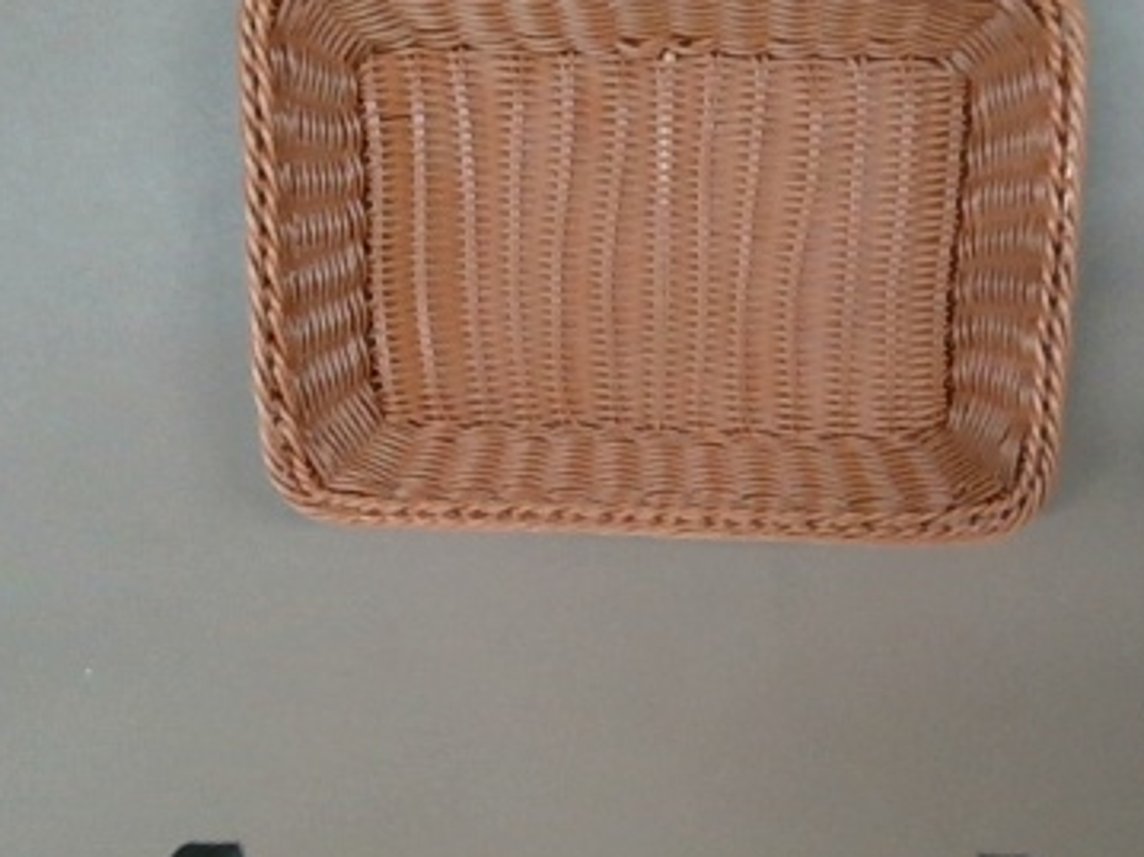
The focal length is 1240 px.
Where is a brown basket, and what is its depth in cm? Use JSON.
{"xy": [648, 234], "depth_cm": 57.5}
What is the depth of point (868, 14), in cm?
52.4
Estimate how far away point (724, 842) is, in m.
0.640
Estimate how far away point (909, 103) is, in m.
0.560
